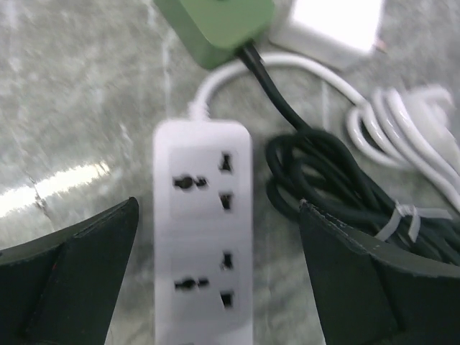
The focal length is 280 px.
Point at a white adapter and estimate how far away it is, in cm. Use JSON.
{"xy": [333, 31], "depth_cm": 16.0}
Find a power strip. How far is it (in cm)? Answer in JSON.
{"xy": [202, 157], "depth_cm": 13.8}
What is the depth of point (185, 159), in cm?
13.6
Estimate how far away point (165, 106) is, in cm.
16.3
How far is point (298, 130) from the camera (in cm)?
16.0
